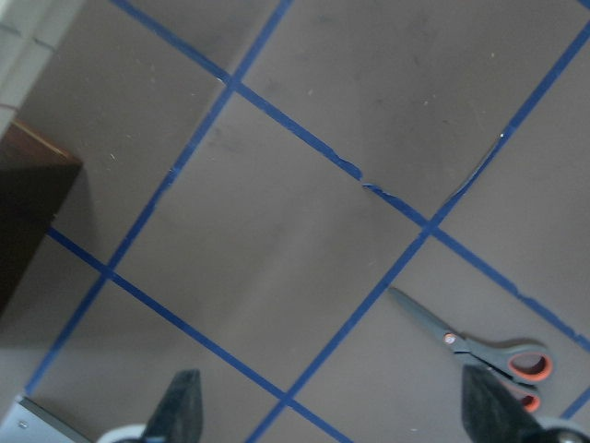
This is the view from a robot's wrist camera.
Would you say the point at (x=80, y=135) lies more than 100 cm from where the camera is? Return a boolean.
False
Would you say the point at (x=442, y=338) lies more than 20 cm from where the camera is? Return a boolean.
True
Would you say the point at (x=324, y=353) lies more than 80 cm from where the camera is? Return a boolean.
False
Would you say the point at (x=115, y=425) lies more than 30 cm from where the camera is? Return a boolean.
True
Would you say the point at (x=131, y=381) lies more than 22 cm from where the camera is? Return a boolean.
True
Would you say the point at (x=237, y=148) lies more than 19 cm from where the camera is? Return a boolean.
True
